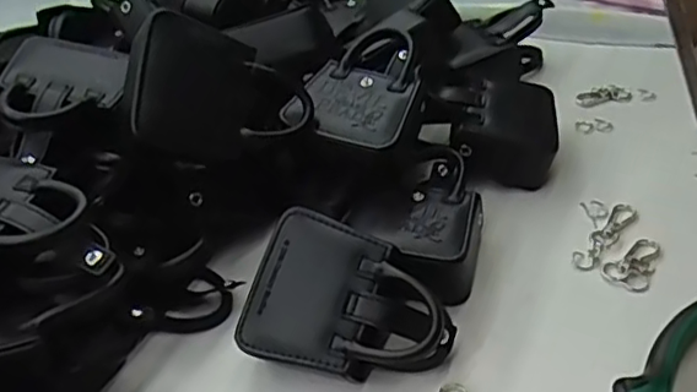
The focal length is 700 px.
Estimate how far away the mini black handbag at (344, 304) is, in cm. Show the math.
Endpoints: (255, 273), (451, 349)
Real size ≈ 10.3 cm
Size in the image = √((451 - 255)² + (349 - 273)²) = 210 px
Depth = focal length · real size / size in the image = 700 · 10.3 / 210 = 34.3 cm
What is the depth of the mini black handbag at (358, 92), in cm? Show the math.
Endpoints: (282, 108), (410, 108)
Real size ≈ 7.8 cm
Size in the image = 410 - 282 = 128 px
Depth = focal length · real size / size in the image = 700 · 7.8 / 128 = 42.7 cm
